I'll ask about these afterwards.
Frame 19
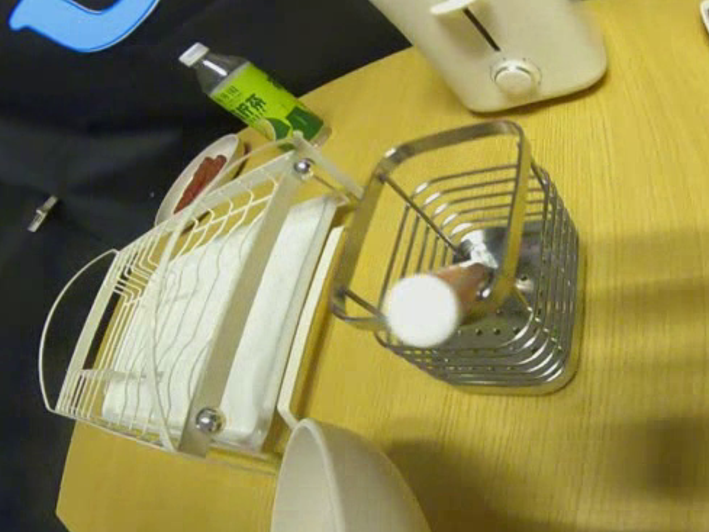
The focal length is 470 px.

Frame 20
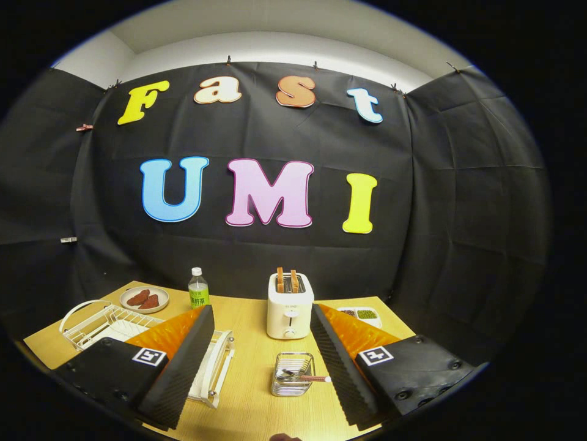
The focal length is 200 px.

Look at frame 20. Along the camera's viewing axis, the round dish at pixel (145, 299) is 51.0cm out.
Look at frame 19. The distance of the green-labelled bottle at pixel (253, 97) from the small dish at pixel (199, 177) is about 27.6cm.
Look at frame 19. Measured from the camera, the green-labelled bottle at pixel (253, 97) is 47.2cm away.
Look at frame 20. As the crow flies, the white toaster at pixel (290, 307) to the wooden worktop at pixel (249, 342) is 18.2cm.
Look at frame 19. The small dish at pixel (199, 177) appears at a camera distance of 71.1cm.
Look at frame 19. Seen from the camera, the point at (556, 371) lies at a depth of 18.9cm.
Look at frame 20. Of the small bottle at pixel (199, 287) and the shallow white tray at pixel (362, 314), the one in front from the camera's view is the small bottle.
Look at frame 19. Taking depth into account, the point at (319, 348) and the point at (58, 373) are 93.1cm apart.
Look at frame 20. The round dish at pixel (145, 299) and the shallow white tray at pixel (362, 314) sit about 77.0cm from each other.
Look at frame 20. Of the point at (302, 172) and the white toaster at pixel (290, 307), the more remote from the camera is the point at (302, 172).
